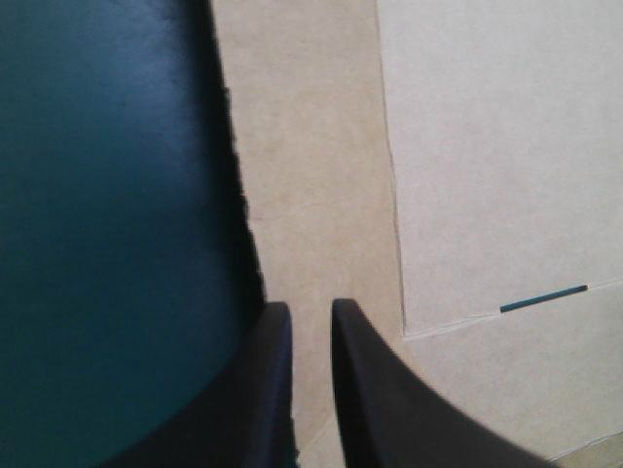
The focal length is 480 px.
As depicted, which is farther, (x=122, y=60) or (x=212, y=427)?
(x=122, y=60)

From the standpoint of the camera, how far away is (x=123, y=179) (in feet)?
0.662

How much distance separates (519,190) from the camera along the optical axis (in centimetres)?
26.4

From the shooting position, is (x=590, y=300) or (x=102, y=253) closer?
(x=102, y=253)

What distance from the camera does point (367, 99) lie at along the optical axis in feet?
0.745

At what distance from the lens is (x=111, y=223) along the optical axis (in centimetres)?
20.3

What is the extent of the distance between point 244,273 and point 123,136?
0.080m

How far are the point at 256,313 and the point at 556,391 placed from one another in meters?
0.200

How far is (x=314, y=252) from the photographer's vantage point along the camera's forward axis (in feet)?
0.759

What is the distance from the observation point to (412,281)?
0.253 meters

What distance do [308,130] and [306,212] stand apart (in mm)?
38

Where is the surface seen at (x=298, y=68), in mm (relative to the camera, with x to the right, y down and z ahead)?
(-4, -63, 214)

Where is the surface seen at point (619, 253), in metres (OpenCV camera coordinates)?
(0.190, 0.027, 0.296)

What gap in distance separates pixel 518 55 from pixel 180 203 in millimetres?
185

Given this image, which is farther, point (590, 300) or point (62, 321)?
point (590, 300)

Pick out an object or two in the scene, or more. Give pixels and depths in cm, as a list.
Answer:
- brown board [467,147]: 24.9 cm

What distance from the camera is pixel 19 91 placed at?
0.184 metres

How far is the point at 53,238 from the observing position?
197 millimetres
